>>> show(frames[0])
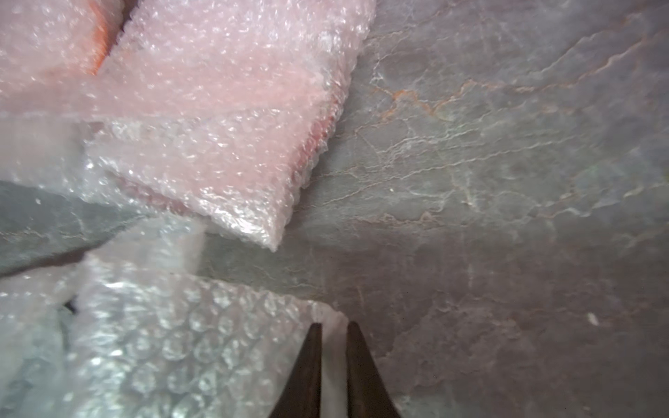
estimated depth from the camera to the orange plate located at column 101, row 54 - 6.2 inches
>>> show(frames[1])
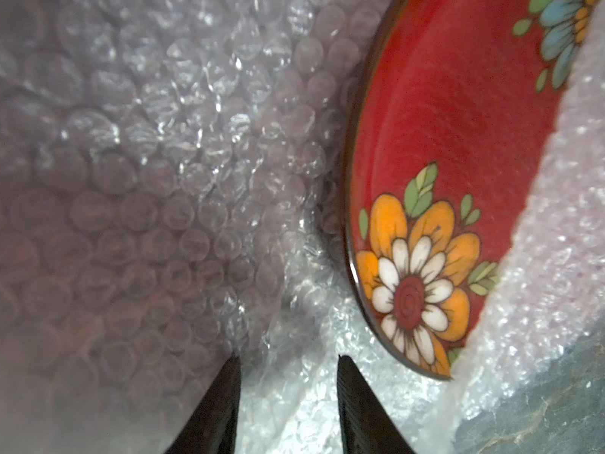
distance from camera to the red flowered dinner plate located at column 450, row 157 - 4.0 inches
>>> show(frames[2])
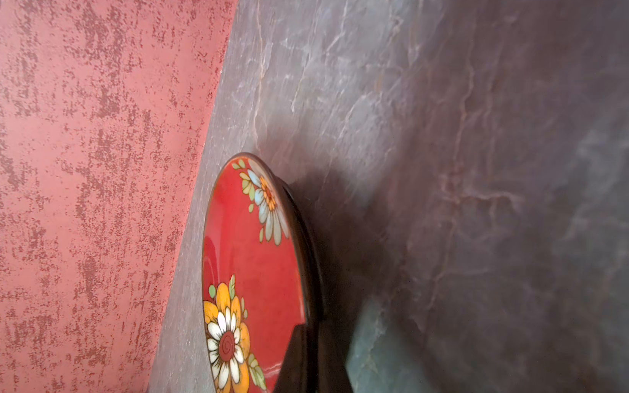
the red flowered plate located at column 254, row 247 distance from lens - 6.2 inches
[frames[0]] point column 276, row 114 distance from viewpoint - 5.1 inches
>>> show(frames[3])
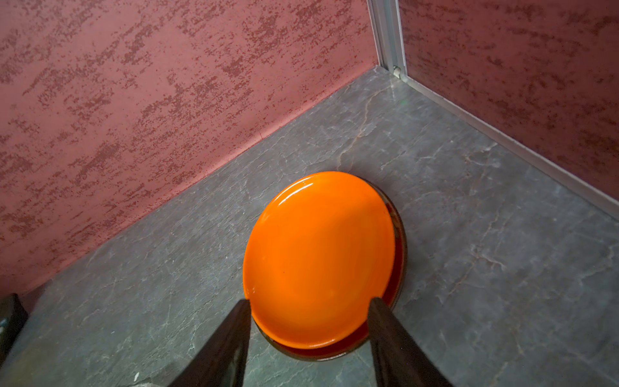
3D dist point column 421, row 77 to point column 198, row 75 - 14.5 inches
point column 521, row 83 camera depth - 8.3 inches
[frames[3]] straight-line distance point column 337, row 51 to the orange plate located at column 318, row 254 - 13.1 inches
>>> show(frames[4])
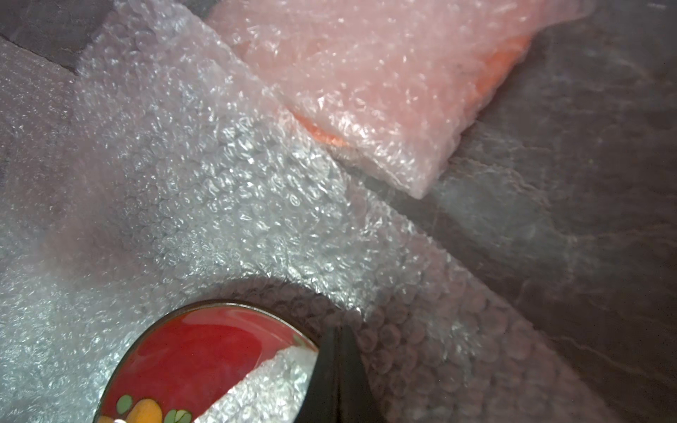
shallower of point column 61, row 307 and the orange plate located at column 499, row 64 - the orange plate located at column 499, row 64
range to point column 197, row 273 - 5.7 inches
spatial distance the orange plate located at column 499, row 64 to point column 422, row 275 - 3.5 inches
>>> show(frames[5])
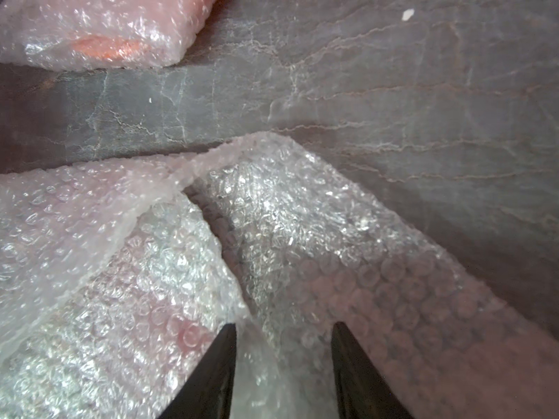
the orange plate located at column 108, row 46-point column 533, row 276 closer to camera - point column 533, row 276
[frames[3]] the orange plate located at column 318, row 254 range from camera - 8.4 inches
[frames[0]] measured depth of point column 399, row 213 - 5.7 inches
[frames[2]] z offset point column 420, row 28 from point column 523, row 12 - 1.0 inches
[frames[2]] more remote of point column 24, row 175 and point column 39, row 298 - point column 39, row 298
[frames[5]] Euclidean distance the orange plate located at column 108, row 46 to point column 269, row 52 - 4.0 inches
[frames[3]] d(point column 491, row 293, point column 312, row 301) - 5.2 inches
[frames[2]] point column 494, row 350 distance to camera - 2.9 inches
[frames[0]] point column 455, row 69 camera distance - 6.6 inches
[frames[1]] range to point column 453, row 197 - 4.2 inches
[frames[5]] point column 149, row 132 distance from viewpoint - 6.3 inches
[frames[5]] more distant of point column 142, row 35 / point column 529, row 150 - point column 142, row 35
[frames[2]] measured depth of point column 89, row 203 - 14.1 inches
